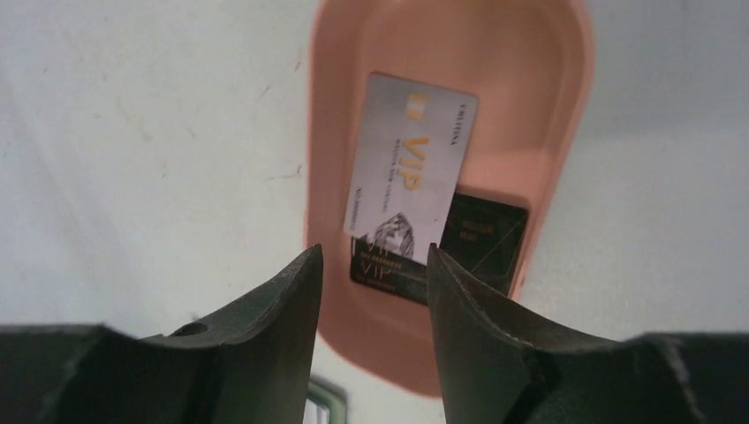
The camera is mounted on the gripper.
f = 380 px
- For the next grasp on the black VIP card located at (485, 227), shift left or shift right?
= right
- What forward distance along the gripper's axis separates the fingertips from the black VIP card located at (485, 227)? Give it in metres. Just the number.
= 0.026
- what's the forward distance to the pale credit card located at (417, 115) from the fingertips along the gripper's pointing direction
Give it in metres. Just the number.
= 0.065
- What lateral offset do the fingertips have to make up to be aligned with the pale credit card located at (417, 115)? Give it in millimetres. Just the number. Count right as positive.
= 20
